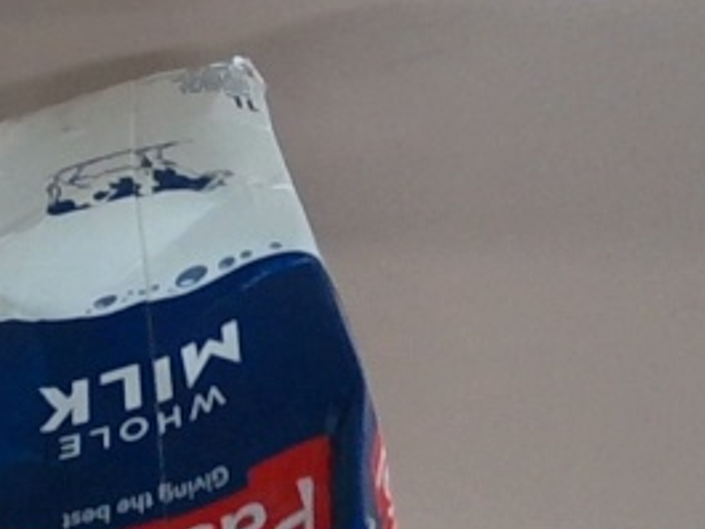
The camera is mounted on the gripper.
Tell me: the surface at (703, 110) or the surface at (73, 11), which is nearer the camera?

The surface at (703, 110) and the surface at (73, 11) differ in depth, and the closer of them is the surface at (73, 11).

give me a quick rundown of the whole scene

A blue and white whole milk carton with a red brand label sits on the left side, cut off by the frame and with its printing upside down. The rest of the view is a plain, slightly blurry greyish-beige surface. No other objects are visible.

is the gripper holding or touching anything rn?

No gripper fingers are visible in the frame, so nothing can be seen being held or touched.

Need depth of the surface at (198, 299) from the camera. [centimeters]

The surface at (198, 299) has a depth from the camera of 16.9 cm.

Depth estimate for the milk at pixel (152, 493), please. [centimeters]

From the look of it, the milk at pixel (152, 493) is 13.5 cm from the camera.

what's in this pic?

An upside-down view of part of a blue, white and red whole milk carton against a plain greyish-beige background.

